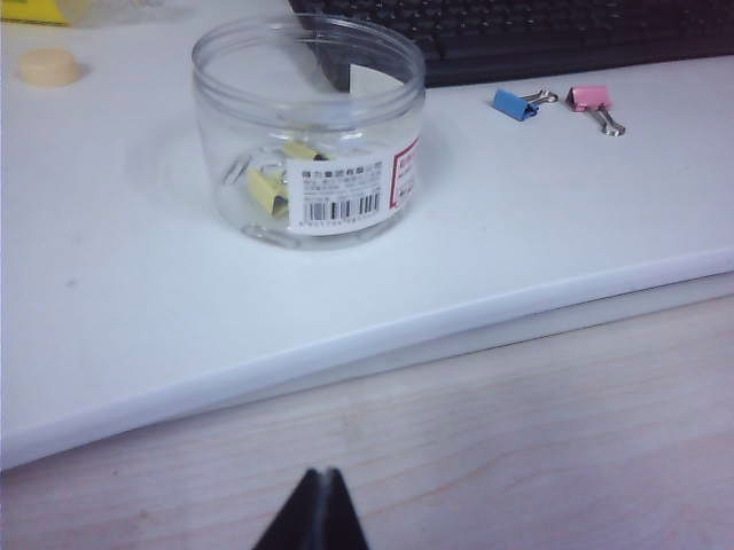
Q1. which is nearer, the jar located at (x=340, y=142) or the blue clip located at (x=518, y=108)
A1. jar

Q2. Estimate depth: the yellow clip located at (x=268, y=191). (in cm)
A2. 21.4

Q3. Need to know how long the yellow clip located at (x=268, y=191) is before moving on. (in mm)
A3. 22

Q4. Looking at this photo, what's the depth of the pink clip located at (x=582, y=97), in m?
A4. 0.345

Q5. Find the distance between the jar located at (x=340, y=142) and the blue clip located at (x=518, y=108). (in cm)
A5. 17.8

